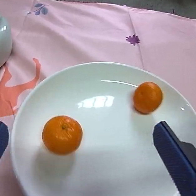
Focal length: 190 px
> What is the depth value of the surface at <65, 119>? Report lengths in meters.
The camera is 0.213 meters from the surface at <65, 119>.
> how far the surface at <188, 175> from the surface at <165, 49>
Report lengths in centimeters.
About 35.9 centimeters.
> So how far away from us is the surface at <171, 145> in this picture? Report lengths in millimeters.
The depth is 95 millimeters.
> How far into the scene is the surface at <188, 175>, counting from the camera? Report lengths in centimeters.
The surface at <188, 175> sits about 7.7 centimeters away.
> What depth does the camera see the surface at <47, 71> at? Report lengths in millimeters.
300 millimeters or so.
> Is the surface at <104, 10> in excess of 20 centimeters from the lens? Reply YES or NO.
YES
